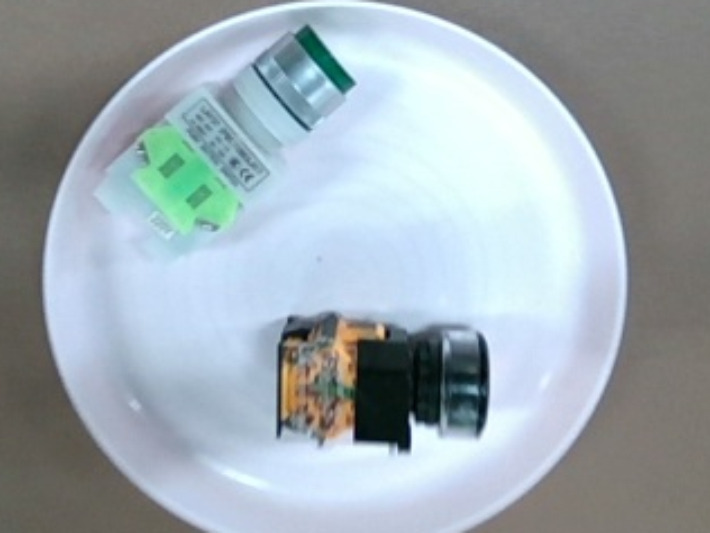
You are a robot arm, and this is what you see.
From the lens, the orange switch located at (383, 378) is about 10.9 inches away.
Judging by eye, the point at (198, 525) is 11.7 inches from the camera.
Along the camera's viewing axis, the point at (95, 84) is 10.8 inches out.
Measured from the camera, the point at (225, 363) sits behind the point at (290, 124) by 1.6 inches.
The distance of the point at (95, 84) from the orange switch located at (383, 378) is about 5.1 inches.
